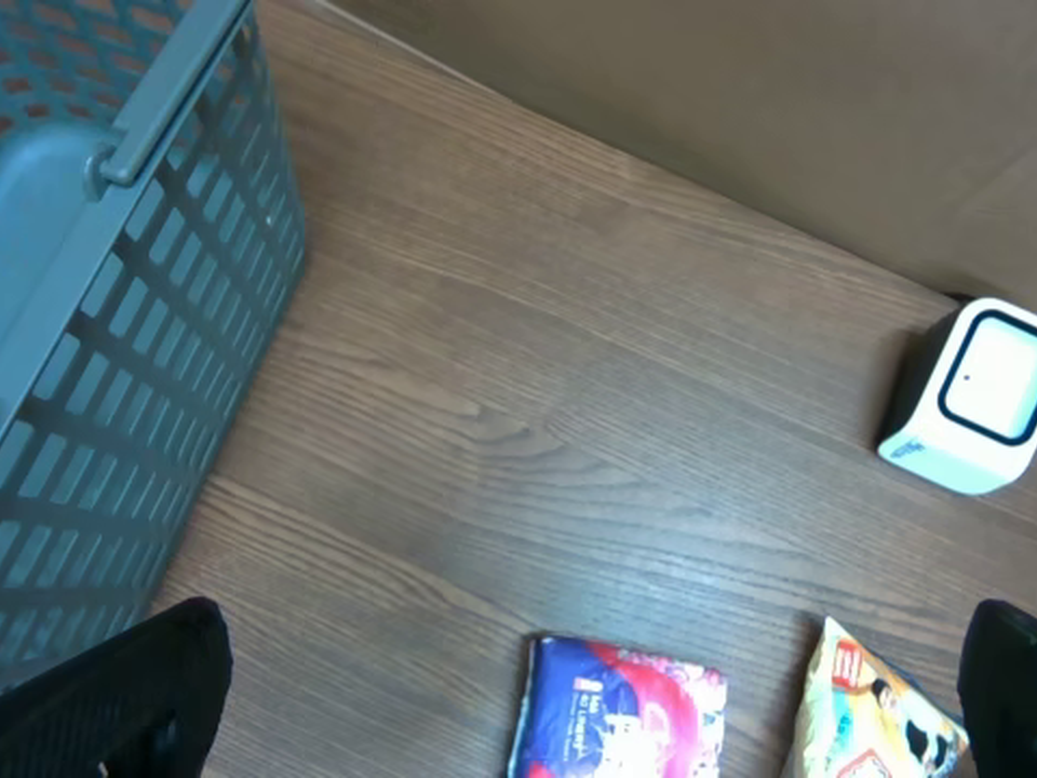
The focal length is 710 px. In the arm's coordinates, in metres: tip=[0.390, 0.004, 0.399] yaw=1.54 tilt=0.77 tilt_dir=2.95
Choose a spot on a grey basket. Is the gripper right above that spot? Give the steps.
Grey basket: at (98, 208)
Spot straight below the gripper: (489, 614)
Offset right in the image ≈ -0.156 m
Offset up in the image ≈ 0.141 m
Image right, in the arm's axes = (cos(yaw), sin(yaw)) = (cos(1.54), sin(1.54)) = (0.031, 1.000)
Image up, in the arm's axes = (-sin(yaw), cos(yaw)) = (-1.000, 0.031)
Move = offset right × image right + offset up × image up = -0.156 × (0.031, 1.000) + 0.141 × (-1.000, 0.031) = (-0.146, -0.152) m
New position = tip + move = (0.390, 0.004) + (-0.146, -0.152) = (0.244, -0.148) m
Distance to move = √((-0.146)² + (-0.152)²) = 0.211 m
Lined up (within 0.02 m)? 0.211 ≥ 0.02, so no
